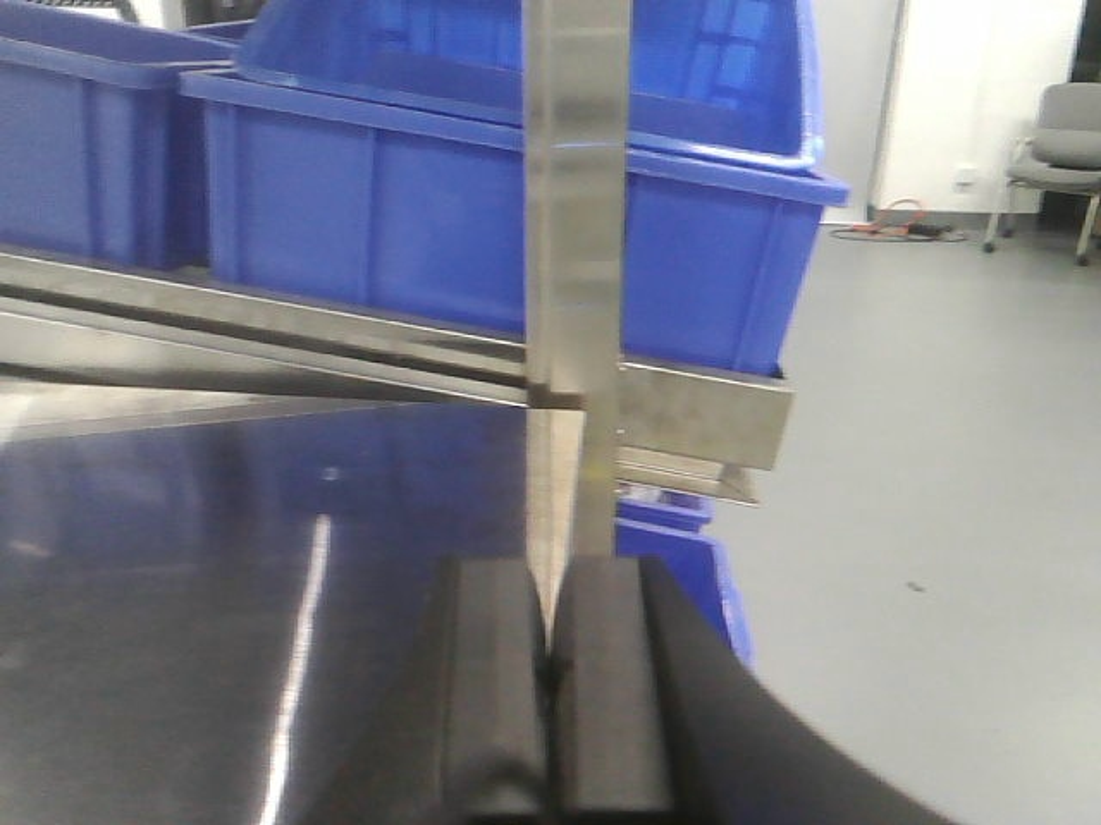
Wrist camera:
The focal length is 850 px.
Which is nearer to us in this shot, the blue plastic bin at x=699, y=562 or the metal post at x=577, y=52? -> metal post
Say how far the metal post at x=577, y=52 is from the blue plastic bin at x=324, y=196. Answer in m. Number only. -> 0.226
